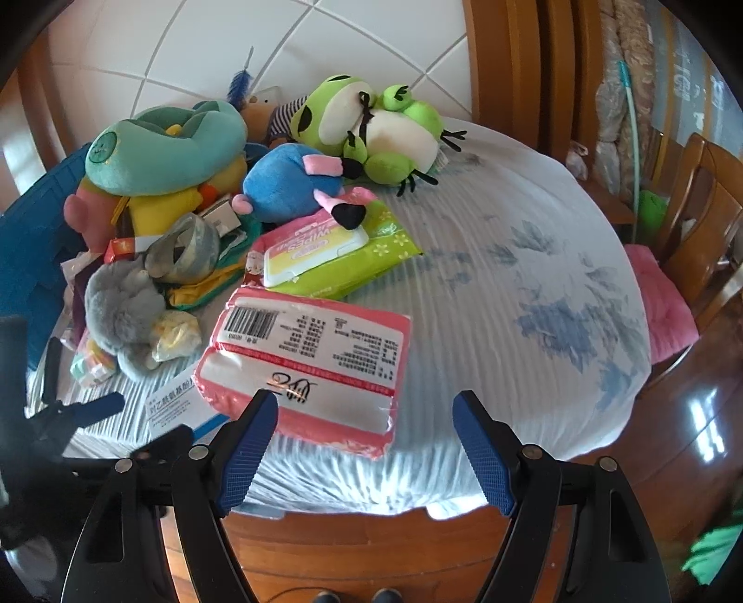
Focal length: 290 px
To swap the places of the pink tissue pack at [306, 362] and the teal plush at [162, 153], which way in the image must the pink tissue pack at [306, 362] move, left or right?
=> Left.
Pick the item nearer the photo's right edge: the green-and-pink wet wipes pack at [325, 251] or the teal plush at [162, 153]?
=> The green-and-pink wet wipes pack.
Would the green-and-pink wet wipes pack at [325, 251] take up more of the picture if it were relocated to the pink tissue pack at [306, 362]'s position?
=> Yes.
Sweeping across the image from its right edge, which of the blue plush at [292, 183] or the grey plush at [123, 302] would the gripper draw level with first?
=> The blue plush.
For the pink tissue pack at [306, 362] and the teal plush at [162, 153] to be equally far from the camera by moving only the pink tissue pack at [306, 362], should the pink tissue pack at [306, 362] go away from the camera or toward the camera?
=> Away from the camera.
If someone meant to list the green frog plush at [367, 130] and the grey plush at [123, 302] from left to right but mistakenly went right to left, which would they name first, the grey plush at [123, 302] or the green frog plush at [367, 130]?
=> The green frog plush.
